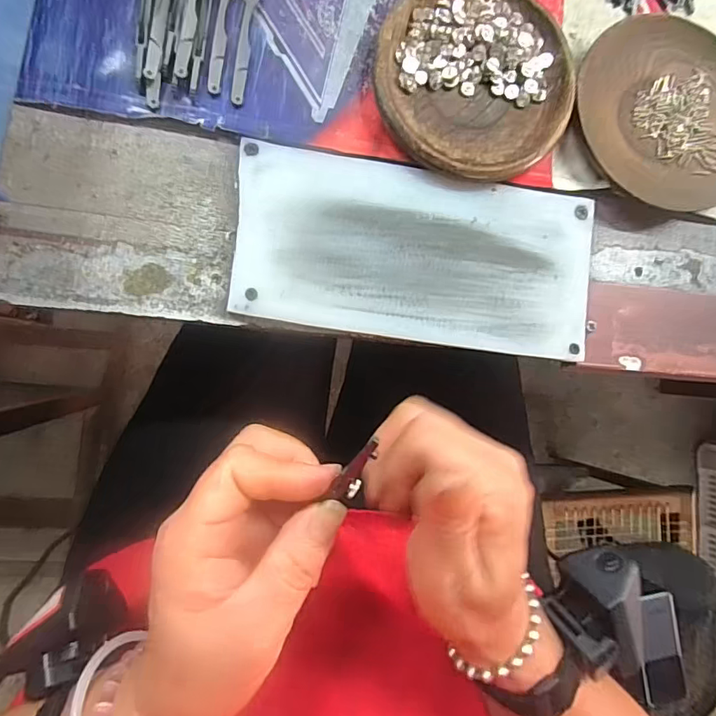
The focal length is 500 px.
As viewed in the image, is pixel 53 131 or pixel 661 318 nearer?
pixel 53 131

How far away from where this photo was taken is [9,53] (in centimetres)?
21.9

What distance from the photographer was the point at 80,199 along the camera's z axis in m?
0.240

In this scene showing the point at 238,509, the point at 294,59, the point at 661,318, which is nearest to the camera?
the point at 238,509

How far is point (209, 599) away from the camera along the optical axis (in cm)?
18.9

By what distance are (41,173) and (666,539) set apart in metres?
0.808

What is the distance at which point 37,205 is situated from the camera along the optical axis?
236mm

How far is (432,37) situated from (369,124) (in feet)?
0.187

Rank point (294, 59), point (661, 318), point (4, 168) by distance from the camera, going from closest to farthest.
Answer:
point (4, 168) → point (294, 59) → point (661, 318)

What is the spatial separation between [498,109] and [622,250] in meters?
0.112

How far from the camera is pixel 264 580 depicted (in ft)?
0.628

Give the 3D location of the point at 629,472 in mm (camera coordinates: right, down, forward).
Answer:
(534, 223, 1039)

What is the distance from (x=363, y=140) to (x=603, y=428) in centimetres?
93.5

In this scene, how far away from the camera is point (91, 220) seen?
0.241 meters

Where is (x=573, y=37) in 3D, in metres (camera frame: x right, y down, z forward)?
(0.128, -0.194, 0.300)

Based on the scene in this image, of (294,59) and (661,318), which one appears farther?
(661,318)

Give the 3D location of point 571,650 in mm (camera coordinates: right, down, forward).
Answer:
(102, 142, 256)

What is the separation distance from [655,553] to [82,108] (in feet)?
2.671

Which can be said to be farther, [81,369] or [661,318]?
[81,369]

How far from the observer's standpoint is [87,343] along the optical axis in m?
0.823

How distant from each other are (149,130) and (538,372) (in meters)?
0.855

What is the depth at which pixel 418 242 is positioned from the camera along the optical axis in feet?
0.881

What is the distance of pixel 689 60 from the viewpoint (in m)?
0.308
